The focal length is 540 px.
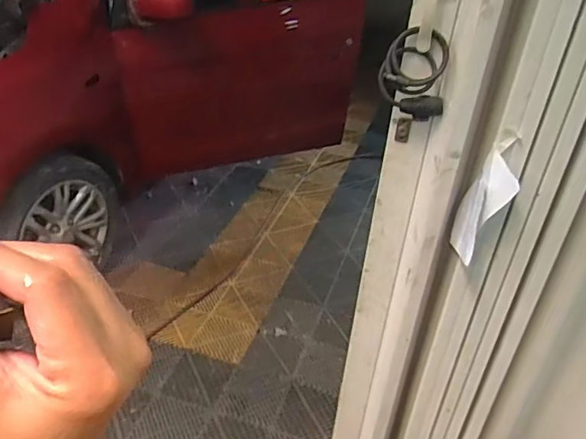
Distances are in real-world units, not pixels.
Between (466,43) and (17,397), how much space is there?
65.1 centimetres

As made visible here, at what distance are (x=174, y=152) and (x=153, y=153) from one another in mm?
95

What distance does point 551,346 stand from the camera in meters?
0.992

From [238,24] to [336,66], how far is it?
417 mm

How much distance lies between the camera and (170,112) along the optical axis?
2321mm

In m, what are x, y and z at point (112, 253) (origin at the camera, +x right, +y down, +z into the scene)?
(-0.673, 0.127, 2.007)

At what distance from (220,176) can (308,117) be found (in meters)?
0.586

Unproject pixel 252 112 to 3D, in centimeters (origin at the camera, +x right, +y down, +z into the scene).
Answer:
(-17.0, -44.4, 223.7)

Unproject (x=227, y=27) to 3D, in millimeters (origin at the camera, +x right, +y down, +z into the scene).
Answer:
(-251, -734, 2058)

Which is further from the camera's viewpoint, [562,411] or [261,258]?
[261,258]

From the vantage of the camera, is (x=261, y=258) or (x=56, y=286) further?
(x=261, y=258)

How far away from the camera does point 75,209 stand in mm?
1809

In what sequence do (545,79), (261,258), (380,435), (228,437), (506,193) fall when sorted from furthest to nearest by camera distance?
(261,258)
(228,437)
(380,435)
(506,193)
(545,79)

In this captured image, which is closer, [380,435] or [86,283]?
[86,283]

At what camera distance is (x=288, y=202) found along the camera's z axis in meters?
2.452

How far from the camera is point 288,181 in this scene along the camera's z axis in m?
2.548

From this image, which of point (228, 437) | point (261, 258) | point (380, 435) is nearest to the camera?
point (380, 435)

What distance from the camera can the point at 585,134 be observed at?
0.677 meters

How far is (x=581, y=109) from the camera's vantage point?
66.1 cm

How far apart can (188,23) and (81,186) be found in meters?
0.768

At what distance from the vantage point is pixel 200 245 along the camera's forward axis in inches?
84.15

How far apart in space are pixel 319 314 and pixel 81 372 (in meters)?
1.768

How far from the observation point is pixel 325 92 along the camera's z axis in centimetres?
203.1
